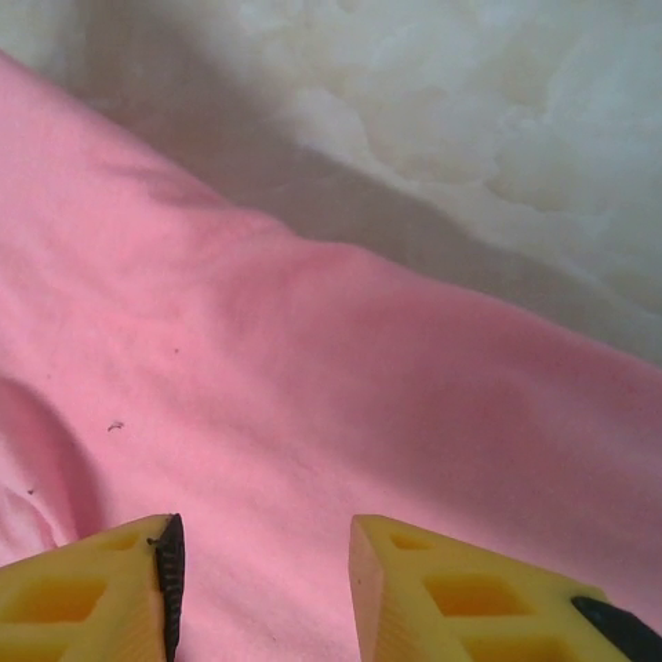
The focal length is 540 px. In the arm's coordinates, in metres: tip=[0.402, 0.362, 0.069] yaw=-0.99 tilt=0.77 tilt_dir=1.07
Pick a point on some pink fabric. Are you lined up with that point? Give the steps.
Pink fabric: at (48, 288)
Where the gripper would land if it went straight down: (346, 512)
Gap right in the image ≈ -0.091 m
Gap up in the image ≈ 0.067 m
Image right, in the arm's axes = (cos(yaw), sin(yaw)) = (cos(-0.99), sin(-0.99)) = (0.549, -0.836)
Image up, in the arm's axes = (-sin(yaw), cos(yaw)) = (0.836, 0.549)
Move = gap right × image right + gap up × image up = -0.091 × (0.549, -0.836) + 0.067 × (0.836, 0.549) = (0.006, 0.113) m
New position = tip + move = (0.402, 0.362) + (0.006, 0.113) = (0.408, 0.475) m
Distance to move = √(0.006² + 0.113²) = 0.113 m
Lined up (within 0.02 m)? 0.113 ≥ 0.02, so no
